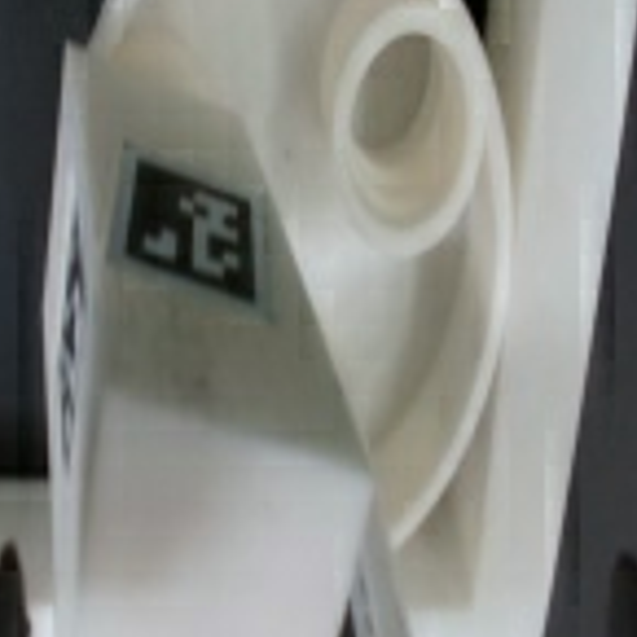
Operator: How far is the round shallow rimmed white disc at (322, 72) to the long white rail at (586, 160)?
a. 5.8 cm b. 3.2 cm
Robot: a
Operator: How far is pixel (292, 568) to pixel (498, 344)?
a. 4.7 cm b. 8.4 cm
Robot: b
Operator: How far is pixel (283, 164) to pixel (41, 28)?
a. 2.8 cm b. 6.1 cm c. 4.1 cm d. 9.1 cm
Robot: b
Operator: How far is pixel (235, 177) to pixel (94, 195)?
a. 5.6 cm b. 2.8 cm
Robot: b
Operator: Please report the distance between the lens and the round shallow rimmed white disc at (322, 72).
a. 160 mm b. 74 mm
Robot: a
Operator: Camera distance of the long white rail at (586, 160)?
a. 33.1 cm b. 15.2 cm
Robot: b
